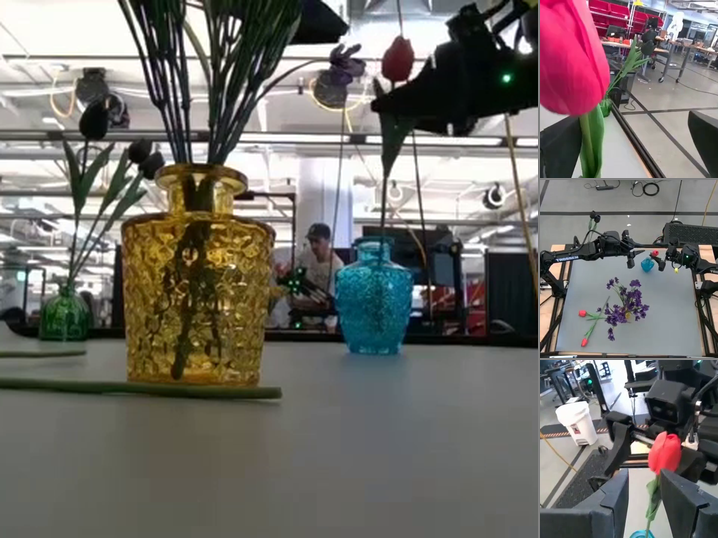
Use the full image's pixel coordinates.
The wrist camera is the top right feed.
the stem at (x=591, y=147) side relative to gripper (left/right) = left
